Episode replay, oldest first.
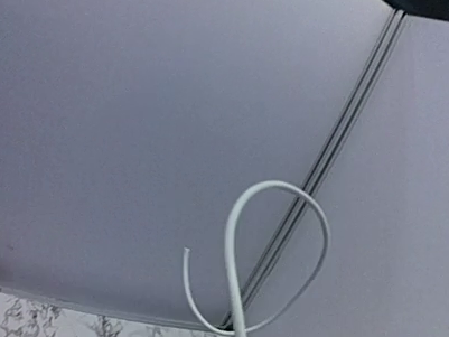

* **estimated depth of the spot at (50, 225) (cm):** 80
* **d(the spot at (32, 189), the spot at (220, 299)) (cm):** 58
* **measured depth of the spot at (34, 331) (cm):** 71
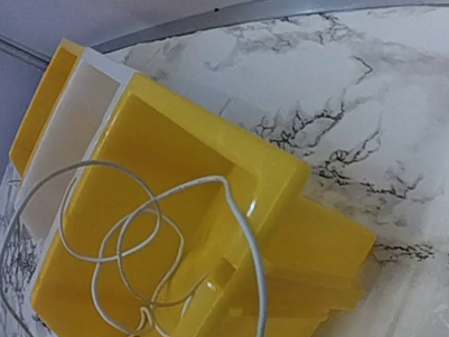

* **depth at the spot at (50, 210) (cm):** 30
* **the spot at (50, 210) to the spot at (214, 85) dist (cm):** 17
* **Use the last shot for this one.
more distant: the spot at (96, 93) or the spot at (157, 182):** spot at (96, 93)
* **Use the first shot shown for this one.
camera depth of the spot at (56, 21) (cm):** 64
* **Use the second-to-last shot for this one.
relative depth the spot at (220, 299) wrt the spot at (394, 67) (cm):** 24
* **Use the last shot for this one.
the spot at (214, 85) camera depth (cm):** 27
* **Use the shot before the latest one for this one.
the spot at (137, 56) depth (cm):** 71
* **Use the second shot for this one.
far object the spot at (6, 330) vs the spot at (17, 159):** spot at (6, 330)
